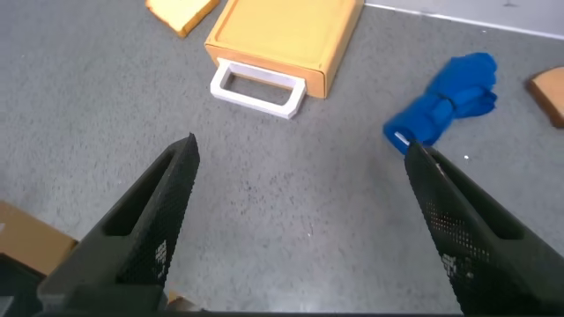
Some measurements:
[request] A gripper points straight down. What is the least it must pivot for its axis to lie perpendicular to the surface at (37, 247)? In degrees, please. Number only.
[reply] 15
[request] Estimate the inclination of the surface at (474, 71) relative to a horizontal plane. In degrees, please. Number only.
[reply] 4
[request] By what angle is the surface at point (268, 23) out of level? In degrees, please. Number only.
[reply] 1
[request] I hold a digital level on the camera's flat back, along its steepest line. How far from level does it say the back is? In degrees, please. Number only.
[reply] 21
